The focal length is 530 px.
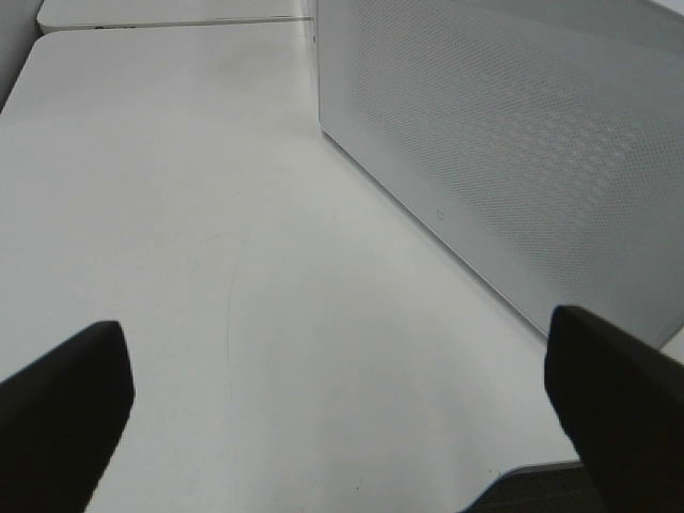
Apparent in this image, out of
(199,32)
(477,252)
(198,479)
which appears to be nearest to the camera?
(198,479)

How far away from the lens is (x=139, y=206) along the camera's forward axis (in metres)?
0.484

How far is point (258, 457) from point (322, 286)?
13.8 centimetres

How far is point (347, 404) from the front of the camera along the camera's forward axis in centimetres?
36.6

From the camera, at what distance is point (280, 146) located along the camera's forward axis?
0.536 m

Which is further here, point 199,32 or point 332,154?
point 199,32

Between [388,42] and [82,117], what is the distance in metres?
0.356

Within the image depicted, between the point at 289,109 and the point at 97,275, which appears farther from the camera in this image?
the point at 289,109

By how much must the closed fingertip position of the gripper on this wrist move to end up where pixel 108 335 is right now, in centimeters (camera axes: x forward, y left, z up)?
(-1.0, 4.8, 1.0)

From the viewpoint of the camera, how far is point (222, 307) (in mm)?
415

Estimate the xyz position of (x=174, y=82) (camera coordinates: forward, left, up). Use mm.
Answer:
(606, 189, 172)

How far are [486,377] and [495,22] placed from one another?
236 mm

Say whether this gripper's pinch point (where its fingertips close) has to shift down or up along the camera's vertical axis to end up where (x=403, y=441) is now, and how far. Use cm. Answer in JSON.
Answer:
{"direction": "down", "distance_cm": 10.6}

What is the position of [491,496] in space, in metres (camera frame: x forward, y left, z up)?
(0.333, -0.094, -0.165)

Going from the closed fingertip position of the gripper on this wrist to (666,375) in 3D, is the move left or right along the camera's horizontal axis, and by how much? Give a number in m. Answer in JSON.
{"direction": "right", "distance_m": 0.054}

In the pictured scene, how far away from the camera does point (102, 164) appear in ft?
1.706

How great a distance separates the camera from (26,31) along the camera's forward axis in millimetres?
664

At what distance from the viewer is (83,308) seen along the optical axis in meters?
0.415

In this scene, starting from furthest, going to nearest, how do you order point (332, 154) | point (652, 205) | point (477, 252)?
1. point (332, 154)
2. point (477, 252)
3. point (652, 205)

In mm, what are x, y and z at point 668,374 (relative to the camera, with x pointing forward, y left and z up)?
(88, -54, -23)

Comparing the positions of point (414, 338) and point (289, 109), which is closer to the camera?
point (414, 338)

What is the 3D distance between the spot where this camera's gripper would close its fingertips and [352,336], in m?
0.283

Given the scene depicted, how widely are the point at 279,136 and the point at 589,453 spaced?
477mm

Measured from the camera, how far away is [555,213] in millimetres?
327

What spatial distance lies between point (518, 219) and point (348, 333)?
0.149 meters

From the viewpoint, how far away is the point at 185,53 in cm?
64.3

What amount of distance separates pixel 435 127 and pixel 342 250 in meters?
0.131
